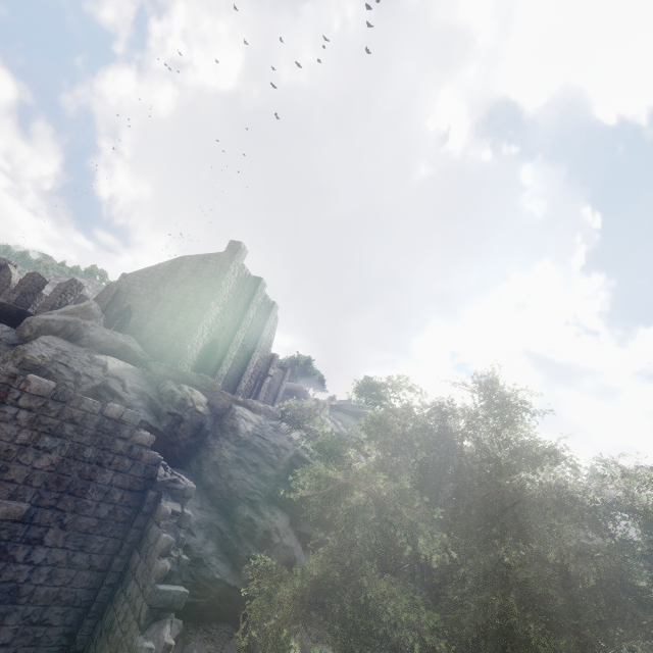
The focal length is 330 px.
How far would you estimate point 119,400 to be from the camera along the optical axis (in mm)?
16531

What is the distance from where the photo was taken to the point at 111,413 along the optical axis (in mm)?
9875

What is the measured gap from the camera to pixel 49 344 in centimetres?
1697

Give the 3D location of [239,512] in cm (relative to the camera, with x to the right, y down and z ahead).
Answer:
(-424, 904, 1585)

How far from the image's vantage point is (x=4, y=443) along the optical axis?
8.38m

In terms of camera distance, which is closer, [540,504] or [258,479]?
[540,504]

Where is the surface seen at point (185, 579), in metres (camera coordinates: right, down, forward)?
(-5.72, 10.22, 13.22)

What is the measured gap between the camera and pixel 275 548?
1517 centimetres

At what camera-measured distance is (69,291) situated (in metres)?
29.7

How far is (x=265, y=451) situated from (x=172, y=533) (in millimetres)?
8884

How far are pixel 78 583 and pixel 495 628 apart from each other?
10.5 metres

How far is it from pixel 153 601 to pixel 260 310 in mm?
28015

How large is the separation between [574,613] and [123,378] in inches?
779

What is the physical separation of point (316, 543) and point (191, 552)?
7.78 meters

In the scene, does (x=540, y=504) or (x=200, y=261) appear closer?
(x=540, y=504)

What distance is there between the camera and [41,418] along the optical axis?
29.2 feet

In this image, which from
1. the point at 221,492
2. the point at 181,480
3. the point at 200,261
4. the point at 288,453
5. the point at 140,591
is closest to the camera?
the point at 140,591

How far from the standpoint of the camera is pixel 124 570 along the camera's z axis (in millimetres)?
9242

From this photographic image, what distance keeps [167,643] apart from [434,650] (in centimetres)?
568

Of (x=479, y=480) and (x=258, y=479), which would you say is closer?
(x=479, y=480)

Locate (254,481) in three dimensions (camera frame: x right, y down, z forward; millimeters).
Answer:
(-3728, 8011, 16922)

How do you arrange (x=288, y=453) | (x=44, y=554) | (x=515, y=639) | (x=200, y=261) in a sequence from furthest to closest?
(x=200, y=261) → (x=288, y=453) → (x=44, y=554) → (x=515, y=639)

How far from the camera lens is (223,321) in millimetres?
28484
